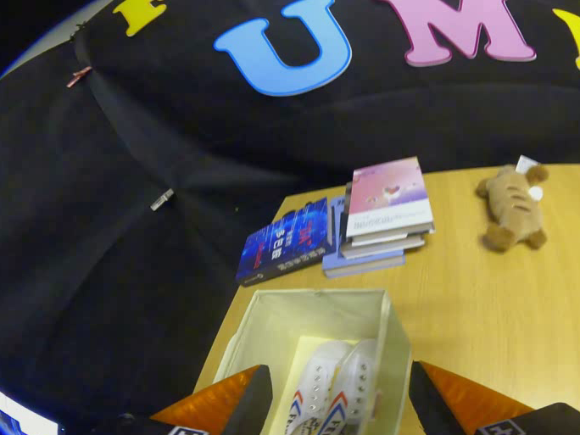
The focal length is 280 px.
- Give me the depth of the counter located at column 555, row 317.
A: 49 cm
B: 12 cm
C: 6 cm
D: 25 cm
- D
- From this vantage point, how far off is pixel column 320, row 188?
A: 90 cm
B: 176 cm
- A
- Estimate the camera's range to pixel column 418, row 281.
A: 15 cm
B: 31 cm
C: 22 cm
D: 45 cm
- D
- Could you figure out which of pixel column 541, row 127 and pixel column 318, row 191 is farther away?
A: pixel column 541, row 127
B: pixel column 318, row 191
- B
- Depth reading at pixel column 394, row 225?
A: 90 cm
B: 352 cm
C: 45 cm
D: 178 cm
- C
